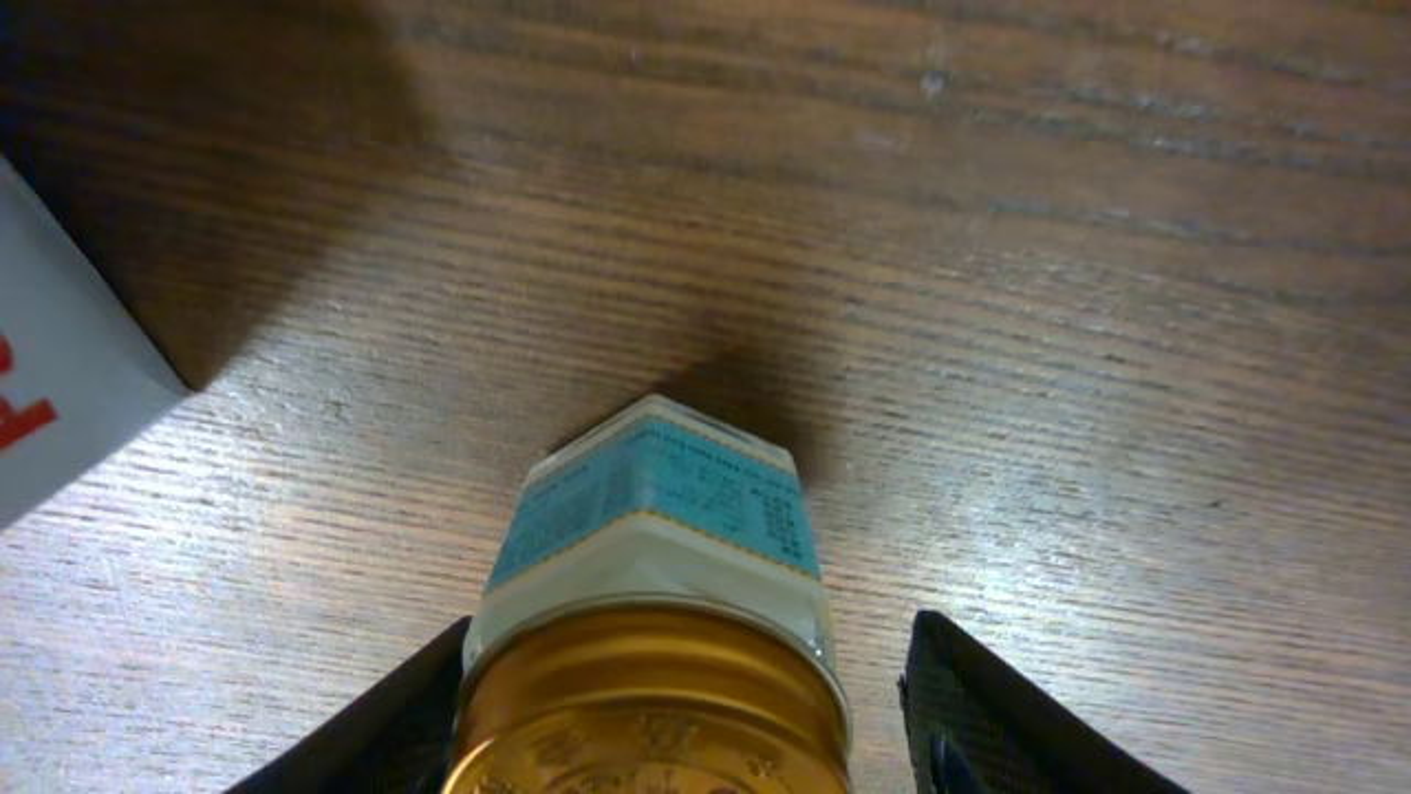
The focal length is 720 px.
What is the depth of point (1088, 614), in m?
0.12
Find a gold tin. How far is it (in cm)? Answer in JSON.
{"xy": [658, 698], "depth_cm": 6.4}
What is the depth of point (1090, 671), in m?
0.13
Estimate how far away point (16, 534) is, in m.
0.11
